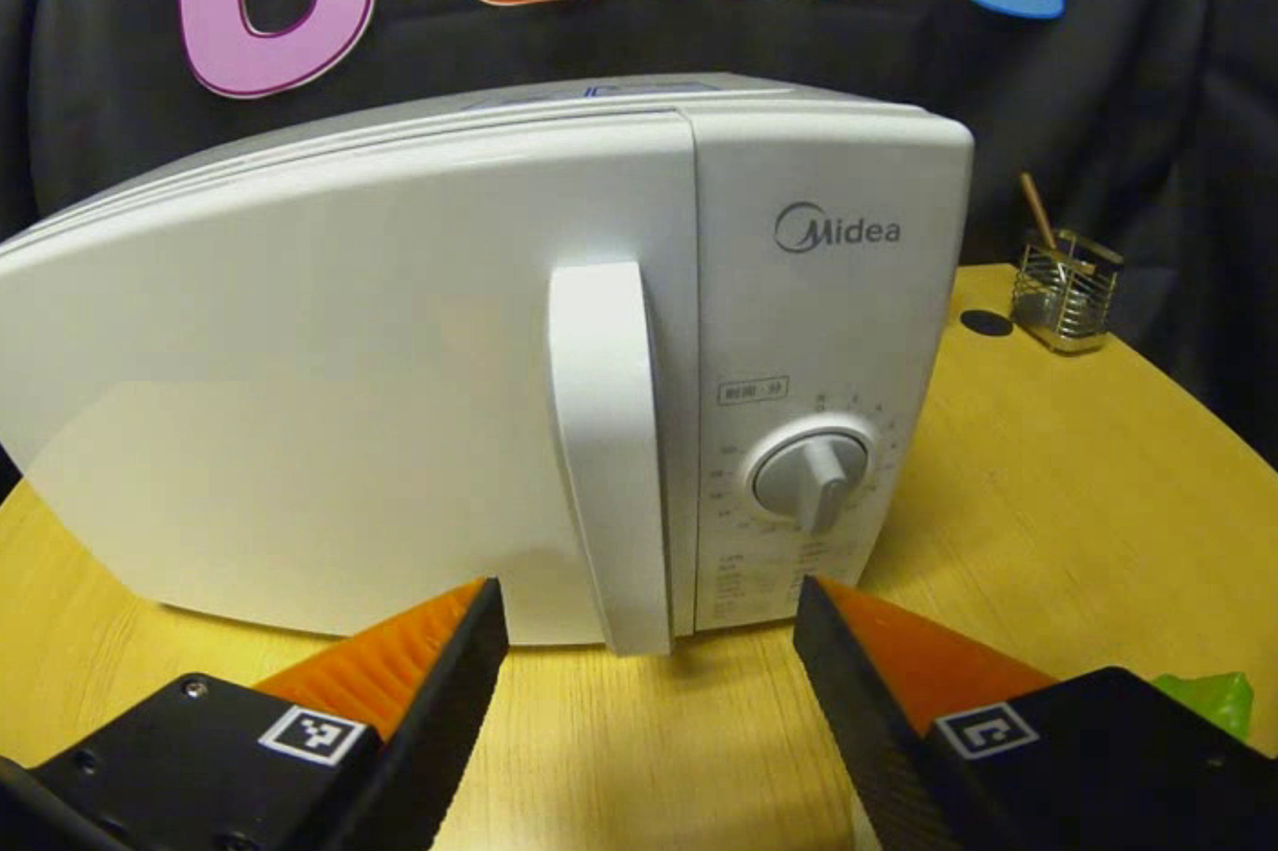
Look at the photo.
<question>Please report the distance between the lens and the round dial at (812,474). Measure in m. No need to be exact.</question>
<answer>About 0.16 m.</answer>
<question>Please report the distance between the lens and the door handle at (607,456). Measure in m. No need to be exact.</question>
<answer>About 0.12 m.</answer>
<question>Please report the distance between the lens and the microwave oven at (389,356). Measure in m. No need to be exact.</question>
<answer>About 0.14 m.</answer>
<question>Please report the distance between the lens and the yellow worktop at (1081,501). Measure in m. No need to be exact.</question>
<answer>About 0.29 m.</answer>
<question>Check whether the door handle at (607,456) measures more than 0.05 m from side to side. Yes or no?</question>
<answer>no</answer>
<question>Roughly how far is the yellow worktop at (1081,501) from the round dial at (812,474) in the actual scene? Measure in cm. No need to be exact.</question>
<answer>It comes to 28 cm.</answer>
